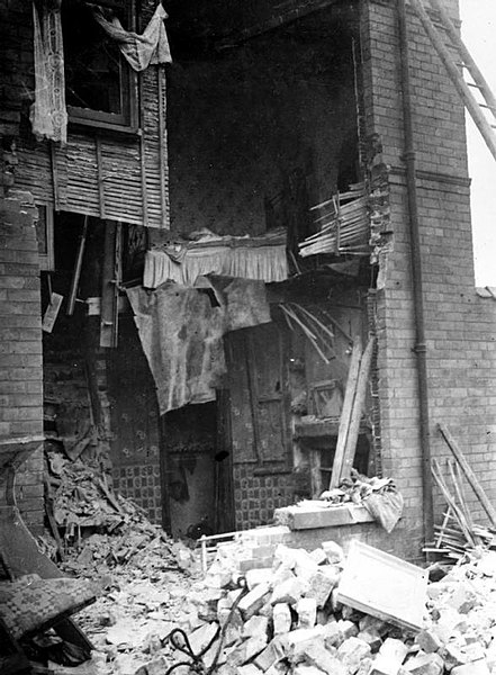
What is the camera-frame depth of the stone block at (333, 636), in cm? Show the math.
Edge pixels: (334, 621), (334, 647)
Real size across the view ≈ 20.0 cm
Size in the image = 647 - 621 = 26 px
Focal length ≈ 770 px
Distance = focal length * real size / size in the image = 770 * 20.0 / 26 = 592.3 cm
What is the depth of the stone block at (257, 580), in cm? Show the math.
Edge pixels: (246, 582), (272, 571)
Real size across the view ≈ 24.0 cm
Size in the image = sqrt((272 - 246)^2 + (582 - 571)^2) = 28 px
Distance = focal length * real size / size in the image = 770 * 24.0 / 28 = 660.0 cm
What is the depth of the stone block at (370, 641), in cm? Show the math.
Edge pixels: (358, 632), (377, 651)
Real size across the view ≈ 20.4 cm
Size in the image = sqrt((377 - 358)^2 + (651 - 632)^2) = 27 px
Distance = focal length * real size / size in the image = 770 * 20.4 / 27 = 581.8 cm
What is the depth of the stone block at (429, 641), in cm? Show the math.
Edge pixels: (421, 631), (437, 652)
Real size across the view ≈ 20.2 cm
Size in the image = sqrt((437 - 421)^2 + (652 - 631)^2) = 26 px
Distance = focal length * real size / size in the image = 770 * 20.2 / 26 = 598.2 cm
